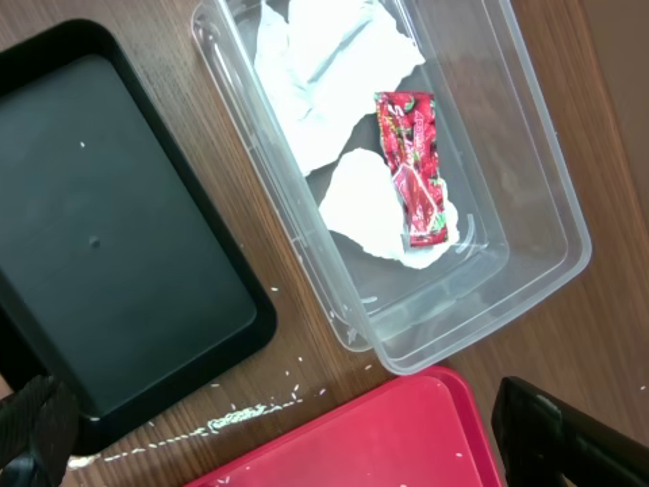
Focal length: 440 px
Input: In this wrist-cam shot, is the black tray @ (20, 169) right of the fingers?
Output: no
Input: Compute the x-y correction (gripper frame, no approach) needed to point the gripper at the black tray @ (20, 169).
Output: left by 0.199 m, down by 0.022 m
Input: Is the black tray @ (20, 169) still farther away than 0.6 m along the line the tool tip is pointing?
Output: no
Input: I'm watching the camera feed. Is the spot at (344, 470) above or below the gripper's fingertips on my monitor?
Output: below
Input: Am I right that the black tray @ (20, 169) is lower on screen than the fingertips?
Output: no
